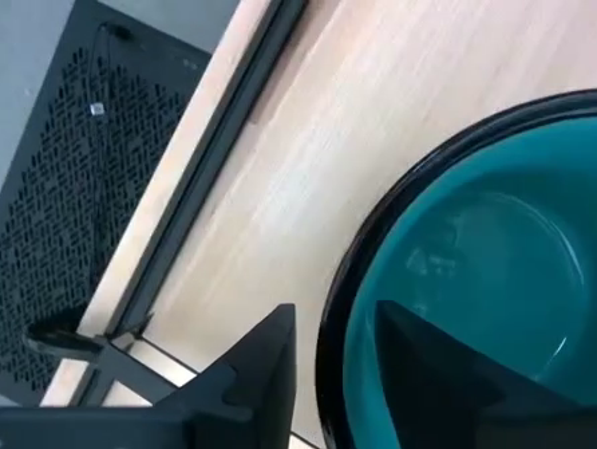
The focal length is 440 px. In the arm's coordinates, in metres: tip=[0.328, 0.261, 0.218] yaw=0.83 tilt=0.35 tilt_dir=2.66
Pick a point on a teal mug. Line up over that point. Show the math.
Teal mug: pixel (537, 239)
Going straight down, the gripper lands at: (334, 289)
Offset right in the image: about 0.075 m
Offset up in the image: about 0.021 m
Image right, in the arm's axes = (cos(yaw), sin(yaw)) = (cos(0.83), sin(0.83)) = (0.675, 0.738)
Image up, in the arm's axes = (-sin(yaw), cos(yaw)) = (-0.738, 0.675)
Move = offset right * image right + offset up * image up = 0.075 * (0.675, 0.738) + 0.021 * (-0.738, 0.675) = (0.035, 0.070) m
New position = tip + move = (0.328, 0.261) + (0.035, 0.070) = (0.363, 0.331) m
Distance to move = sqrt(0.035^2 + 0.070^2) = 0.078 m
Lined up before the move (within 0.02 m)? 0.078 >= 0.02, so no
